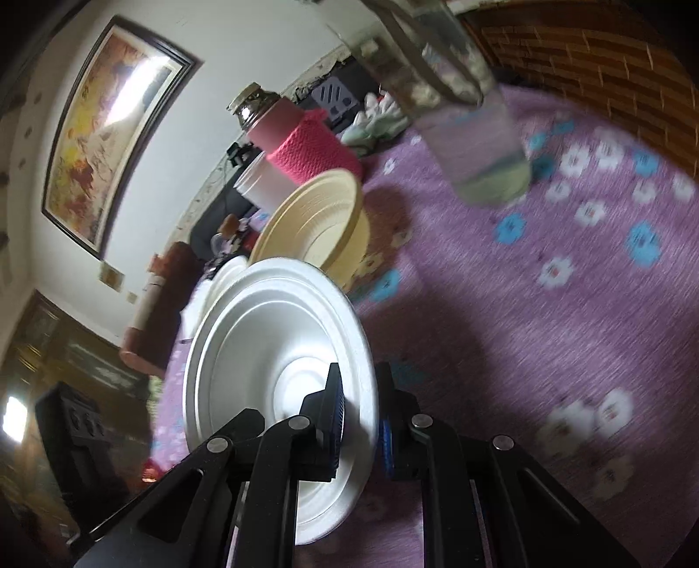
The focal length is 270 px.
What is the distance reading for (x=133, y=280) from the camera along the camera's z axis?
6.156 feet

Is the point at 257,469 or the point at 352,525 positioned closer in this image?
the point at 257,469

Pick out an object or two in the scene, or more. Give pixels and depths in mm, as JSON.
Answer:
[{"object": "white foam bowl", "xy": [279, 349], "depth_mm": 173}]

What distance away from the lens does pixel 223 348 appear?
0.172 meters

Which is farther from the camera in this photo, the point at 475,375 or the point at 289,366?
the point at 289,366

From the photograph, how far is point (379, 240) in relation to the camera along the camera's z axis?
234mm

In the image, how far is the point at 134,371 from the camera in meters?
2.433

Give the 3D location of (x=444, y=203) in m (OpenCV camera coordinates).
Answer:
(0.074, -0.080, 0.205)

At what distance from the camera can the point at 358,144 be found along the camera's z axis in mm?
344

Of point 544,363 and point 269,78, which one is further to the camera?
point 269,78

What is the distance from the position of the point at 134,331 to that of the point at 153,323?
0.139m

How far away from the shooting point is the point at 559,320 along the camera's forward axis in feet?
0.357

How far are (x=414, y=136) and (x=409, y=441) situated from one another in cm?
32.3

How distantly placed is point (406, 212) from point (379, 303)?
9.3 centimetres

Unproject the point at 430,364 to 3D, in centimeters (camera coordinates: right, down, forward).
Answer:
(4.3, 3.7, 14.7)

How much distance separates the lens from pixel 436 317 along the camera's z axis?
161 mm

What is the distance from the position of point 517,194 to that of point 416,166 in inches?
5.22

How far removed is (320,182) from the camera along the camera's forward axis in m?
0.254
